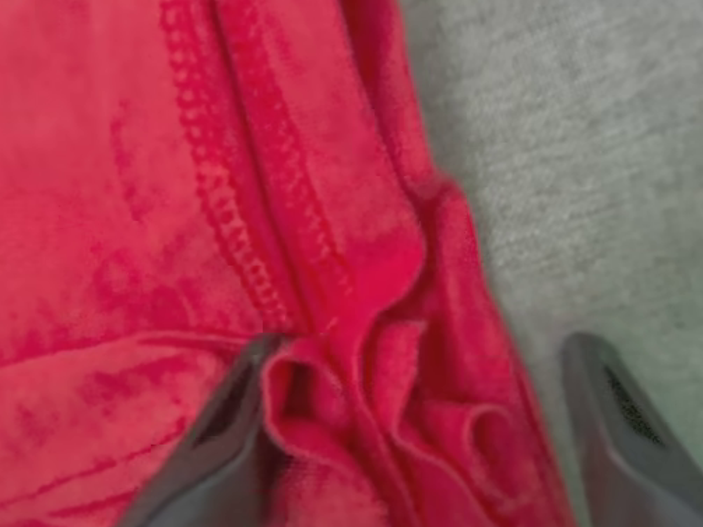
* **distance camera to the bunched red hem located at [309, 167]:** 8.9cm.
* **point [576, 520] range from camera:** 9.3cm.
* **camera depth of point [69, 197]:** 10.4cm.
* **the bunched red hem located at [309, 167] → point [681, 425] length:** 6.0cm.
* **point [161, 389] camera distance:** 9.8cm.
* **point [436, 506] depth from viewpoint:** 8.9cm.
